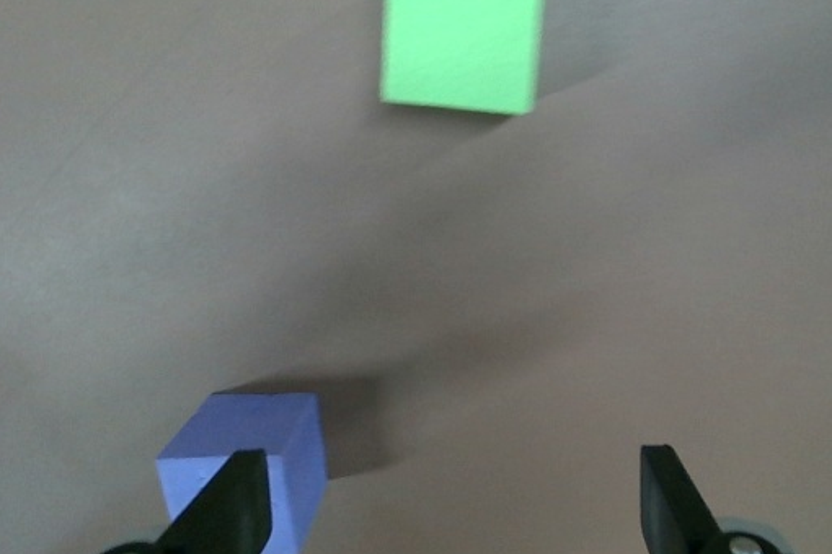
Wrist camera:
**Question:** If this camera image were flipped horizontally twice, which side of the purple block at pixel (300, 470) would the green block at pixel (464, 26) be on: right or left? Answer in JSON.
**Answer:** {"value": "right"}

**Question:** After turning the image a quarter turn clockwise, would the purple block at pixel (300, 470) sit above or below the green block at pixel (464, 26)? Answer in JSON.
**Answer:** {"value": "above"}

